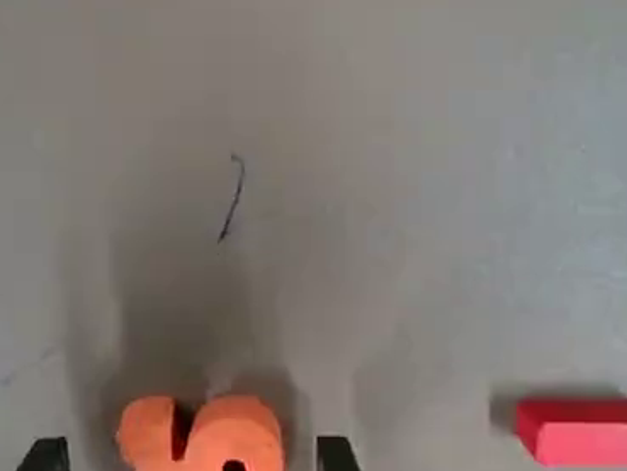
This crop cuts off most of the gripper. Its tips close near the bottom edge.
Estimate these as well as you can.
1. lateral delta fingertips to the red block at 564,431
Tell me briefly.
Probably 8.8 cm to the right.
